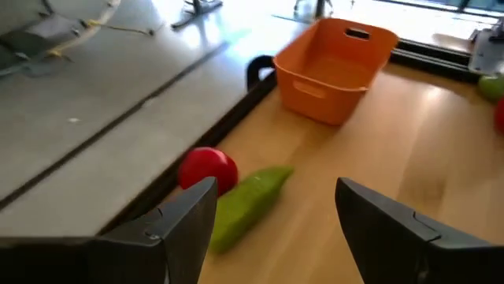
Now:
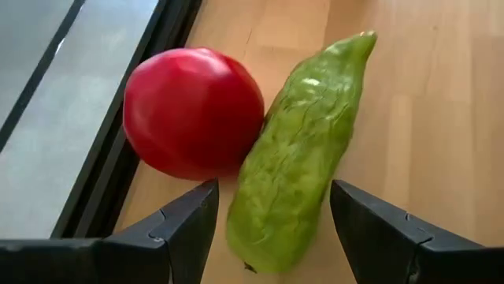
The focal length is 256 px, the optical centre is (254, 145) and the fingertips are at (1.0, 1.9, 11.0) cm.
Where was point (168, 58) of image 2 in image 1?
[206, 151]
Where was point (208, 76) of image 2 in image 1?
[218, 163]
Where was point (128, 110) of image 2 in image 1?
[182, 167]
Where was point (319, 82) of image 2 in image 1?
[259, 179]
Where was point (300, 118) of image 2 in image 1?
[245, 189]
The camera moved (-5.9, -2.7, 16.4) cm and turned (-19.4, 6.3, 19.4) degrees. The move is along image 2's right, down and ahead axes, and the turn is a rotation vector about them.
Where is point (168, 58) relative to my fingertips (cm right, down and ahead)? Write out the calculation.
Match in image 1: (206, 151)
Lens distortion: small
With the camera's turn undone = (206, 151) rotated by (19.4, -6.3, -19.4) degrees = (164, 84)
Disparity in y = 84 - 58 = 26 px
Pixels from centre = 84 - 145 = -61 px
Depth = (focal length * move down - pixels from centre * move ahead) / disparity = (256 * (-2.7) - (-61) * 16.4) / 26 = (-691.2 - (-1000.4)) / 26 = 309.2 / 26 = 11.9 cm
Right of the camera = (x - centre x) * depth / focal length = (168 - 254) * 11.9 / 256 = -4.0 cm
Down from the camera = (y - centre y) * depth / focal length = (58 - 145) * 11.9 / 256 = -4.0 cm
From the fingertips = (right, down, depth) - fingertips = (-4.0, -4.0, 11.9) - (1.0, 1.9, 11.0) = (-5.0, -5.9, 0.9) cm
Is that point where the fingertips would close? no
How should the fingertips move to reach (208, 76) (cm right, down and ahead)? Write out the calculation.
Match in image 1: (218, 163)
Lens distortion: small
With the camera's turn undone = (218, 163) rotated by (19.4, -6.3, -19.4) degrees = (181, 92)
Disparity in x = 181 - 208 = -27 px
Pixels from centre = 181 - 254 = -73 px
Depth = (focal length * move right - pixels from centre * move ahead) / disparity = (256 * (-5.9) - (-73) * 16.4) / (-27) = (-1510.4 - (-1197.2)) / (-27) = -313.2 / (-27) = 11.6 cm
Right of the camera = (x - centre x) * depth / focal length = (208 - 254) * 11.6 / 256 = -2.1 cm
Down from the camera = (y - centre y) * depth / focal length = (76 - 145) * 11.6 / 256 = -3.1 cm
From the fingertips = (right, down, depth) - fingertips = (-2.1, -3.1, 11.6) - (1.0, 1.9, 11.0) = (-3.1, -5.0, 0.6) cm
Is that point where the fingertips would close? no
